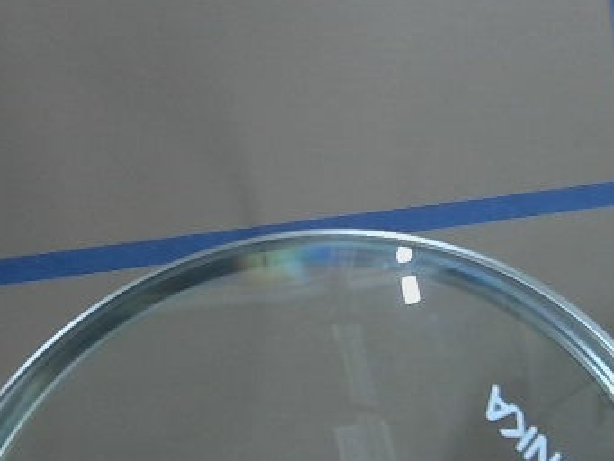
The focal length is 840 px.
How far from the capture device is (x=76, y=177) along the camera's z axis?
0.321 metres

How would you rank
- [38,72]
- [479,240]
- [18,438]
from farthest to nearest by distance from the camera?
[479,240] > [38,72] > [18,438]

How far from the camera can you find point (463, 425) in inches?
8.72

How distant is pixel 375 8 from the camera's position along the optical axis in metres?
0.335

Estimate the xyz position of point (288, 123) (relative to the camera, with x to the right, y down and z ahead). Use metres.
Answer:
(-0.007, -0.042, 0.332)

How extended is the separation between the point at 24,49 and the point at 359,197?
0.140m

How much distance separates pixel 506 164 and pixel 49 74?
18.5 centimetres

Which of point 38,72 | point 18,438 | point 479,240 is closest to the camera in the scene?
point 18,438

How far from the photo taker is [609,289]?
35.3 cm

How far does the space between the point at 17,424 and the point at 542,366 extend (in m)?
0.133

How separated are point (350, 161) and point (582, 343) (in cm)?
14.4

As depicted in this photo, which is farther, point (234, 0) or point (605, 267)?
point (605, 267)

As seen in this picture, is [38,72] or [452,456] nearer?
[452,456]

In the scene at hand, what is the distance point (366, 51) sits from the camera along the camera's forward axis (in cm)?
33.5

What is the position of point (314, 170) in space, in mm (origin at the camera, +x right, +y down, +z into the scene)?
(3, -24, 334)

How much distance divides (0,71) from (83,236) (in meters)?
0.069

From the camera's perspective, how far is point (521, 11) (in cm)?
34.4

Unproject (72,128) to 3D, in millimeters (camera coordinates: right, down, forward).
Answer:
(-89, -39, 320)

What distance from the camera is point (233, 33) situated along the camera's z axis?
1.075ft

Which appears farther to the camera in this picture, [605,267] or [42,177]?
[605,267]

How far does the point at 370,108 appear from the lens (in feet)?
1.103

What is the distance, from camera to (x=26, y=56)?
12.48 inches

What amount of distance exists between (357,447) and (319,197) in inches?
5.21
